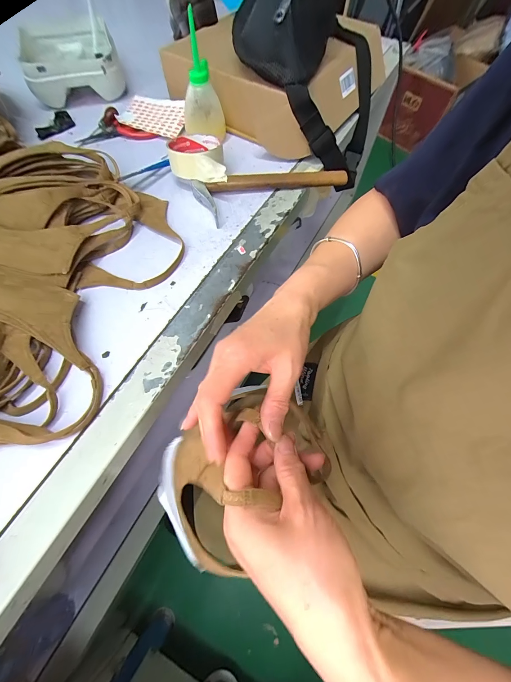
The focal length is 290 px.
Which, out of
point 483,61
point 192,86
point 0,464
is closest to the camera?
point 0,464

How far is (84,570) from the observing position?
53.3 centimetres

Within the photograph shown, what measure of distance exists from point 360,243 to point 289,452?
0.714ft

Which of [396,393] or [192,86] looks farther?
[192,86]

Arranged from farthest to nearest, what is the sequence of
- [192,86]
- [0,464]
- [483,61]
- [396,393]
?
[483,61]
[192,86]
[0,464]
[396,393]

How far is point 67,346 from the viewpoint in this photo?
0.29 m

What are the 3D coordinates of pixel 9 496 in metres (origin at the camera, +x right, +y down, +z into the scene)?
(-0.216, 0.137, 0.252)

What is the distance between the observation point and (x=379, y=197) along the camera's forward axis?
0.31 m

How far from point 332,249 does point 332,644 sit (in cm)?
28.0

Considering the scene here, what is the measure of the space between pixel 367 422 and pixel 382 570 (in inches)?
9.20

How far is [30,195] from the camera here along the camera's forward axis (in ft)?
1.15

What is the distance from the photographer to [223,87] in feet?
1.44

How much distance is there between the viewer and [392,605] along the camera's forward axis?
12.67 inches

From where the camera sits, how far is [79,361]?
289 mm

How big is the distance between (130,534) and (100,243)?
22.16 inches

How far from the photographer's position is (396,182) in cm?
28.0

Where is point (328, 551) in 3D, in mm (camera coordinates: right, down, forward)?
(39, 111, 152)

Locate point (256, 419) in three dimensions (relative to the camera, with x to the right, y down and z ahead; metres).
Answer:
(0.001, 0.059, 0.217)

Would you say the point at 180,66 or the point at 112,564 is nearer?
the point at 180,66

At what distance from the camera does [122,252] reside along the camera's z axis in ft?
1.24

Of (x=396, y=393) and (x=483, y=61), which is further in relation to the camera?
(x=483, y=61)

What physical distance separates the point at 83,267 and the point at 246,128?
1.146 ft

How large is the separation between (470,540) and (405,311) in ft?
0.48
